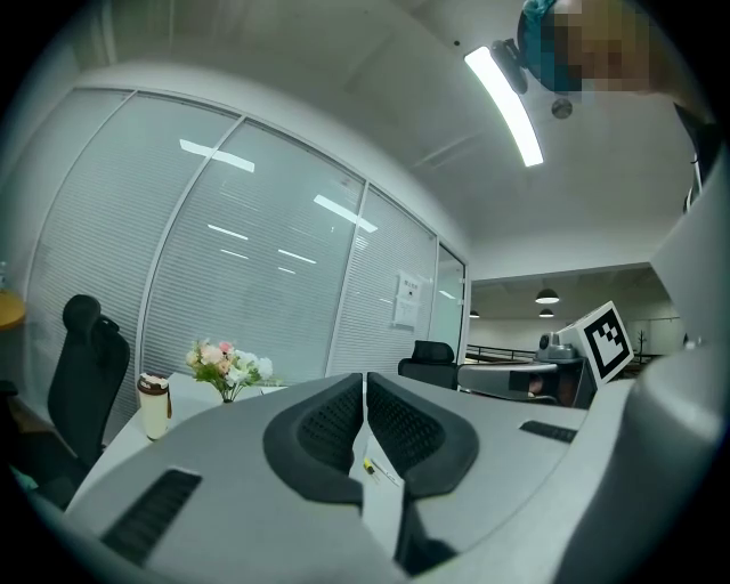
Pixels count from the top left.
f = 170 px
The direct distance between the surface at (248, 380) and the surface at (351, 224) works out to 121cm.
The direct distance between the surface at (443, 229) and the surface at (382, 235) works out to 125cm.
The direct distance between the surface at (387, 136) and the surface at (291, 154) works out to 133cm.
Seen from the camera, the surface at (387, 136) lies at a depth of 166cm.
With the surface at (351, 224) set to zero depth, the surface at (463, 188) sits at 103cm.
